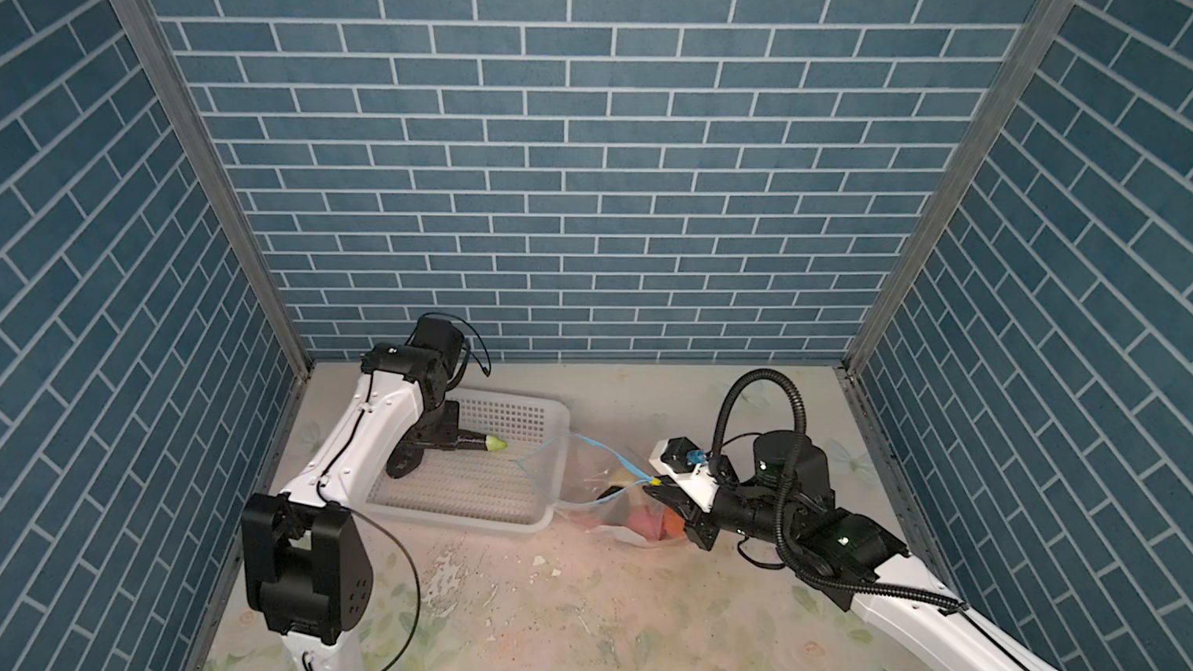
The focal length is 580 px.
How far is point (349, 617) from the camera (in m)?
0.523
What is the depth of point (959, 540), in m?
0.972
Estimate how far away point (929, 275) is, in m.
1.042
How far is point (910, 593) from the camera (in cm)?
50.6
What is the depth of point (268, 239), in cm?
104.3
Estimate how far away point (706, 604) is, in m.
0.908
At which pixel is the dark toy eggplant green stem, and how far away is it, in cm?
(464, 439), 106.0 cm
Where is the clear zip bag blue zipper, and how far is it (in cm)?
(589, 486), 98.5 cm
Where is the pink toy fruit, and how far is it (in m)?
(650, 520), 0.793 m
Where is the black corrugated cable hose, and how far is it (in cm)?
(916, 595), 50.4 cm
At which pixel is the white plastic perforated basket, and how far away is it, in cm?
(498, 491), 54.5 cm
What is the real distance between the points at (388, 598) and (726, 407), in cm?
62.3
